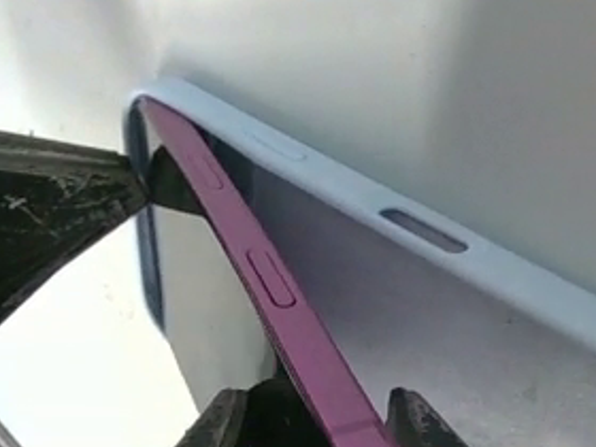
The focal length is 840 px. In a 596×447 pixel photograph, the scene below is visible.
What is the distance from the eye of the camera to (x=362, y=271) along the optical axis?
17.2cm

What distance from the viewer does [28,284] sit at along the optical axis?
0.21m

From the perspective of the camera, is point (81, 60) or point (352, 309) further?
point (81, 60)

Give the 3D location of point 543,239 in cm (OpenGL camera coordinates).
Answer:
(4.2, -0.3, -14.3)

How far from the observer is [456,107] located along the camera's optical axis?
150 millimetres

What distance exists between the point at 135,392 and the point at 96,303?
35mm

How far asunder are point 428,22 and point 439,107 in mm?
15

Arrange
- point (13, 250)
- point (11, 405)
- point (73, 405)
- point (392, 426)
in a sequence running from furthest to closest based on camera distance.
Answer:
1. point (11, 405)
2. point (73, 405)
3. point (13, 250)
4. point (392, 426)

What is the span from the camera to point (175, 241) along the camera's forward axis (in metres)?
0.20

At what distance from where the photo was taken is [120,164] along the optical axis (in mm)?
214

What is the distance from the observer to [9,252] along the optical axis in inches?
7.83

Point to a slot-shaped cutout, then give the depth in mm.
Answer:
(426, 233), 157 mm

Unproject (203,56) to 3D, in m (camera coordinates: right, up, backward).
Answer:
(-0.022, 0.040, -0.208)

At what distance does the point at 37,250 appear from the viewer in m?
0.20

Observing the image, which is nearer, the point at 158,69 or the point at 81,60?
the point at 158,69

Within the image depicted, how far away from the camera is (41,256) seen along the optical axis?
20.5 centimetres

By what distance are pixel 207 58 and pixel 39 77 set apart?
102 millimetres

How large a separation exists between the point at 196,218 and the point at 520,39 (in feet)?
0.25
